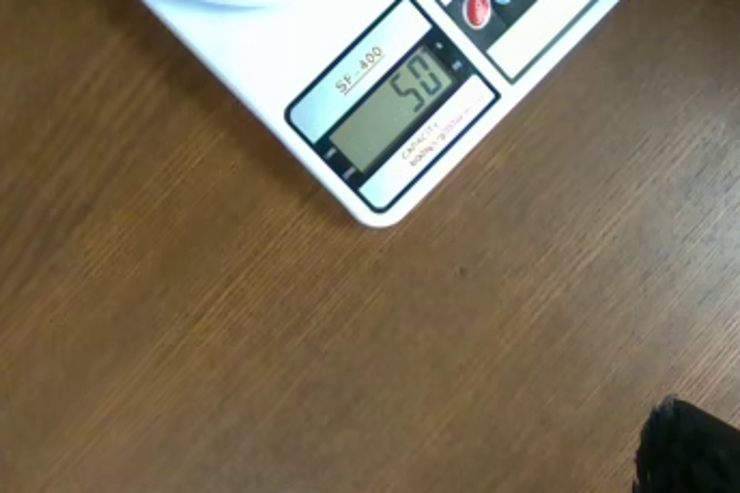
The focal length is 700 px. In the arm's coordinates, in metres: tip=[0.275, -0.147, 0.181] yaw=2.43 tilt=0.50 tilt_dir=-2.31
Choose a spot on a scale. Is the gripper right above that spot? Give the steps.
Scale: at (379, 22)
Spot straight below the gripper: (316, 285)
Offset right in the image ≈ 0.023 m
Offset up in the image ≈ 0.103 m
Image right, in the arm's axes = (cos(yaw), sin(yaw)) = (cos(2.43), sin(2.43)) = (-0.757, 0.653)
Image up, in the arm's axes = (-sin(yaw), cos(yaw)) = (-0.653, -0.757)
Move = offset right × image right + offset up × image up = 0.023 × (-0.757, 0.653) + 0.103 × (-0.653, -0.757) = (-0.085, -0.063) m
Goal = tip + move = (0.275, -0.147) + (-0.085, -0.063) = (0.190, -0.210) m
Length of the move = √((-0.085)² + (-0.063)²) = 0.106 m
Lined up (within 0.02 m)? 0.106 ≥ 0.02, so no
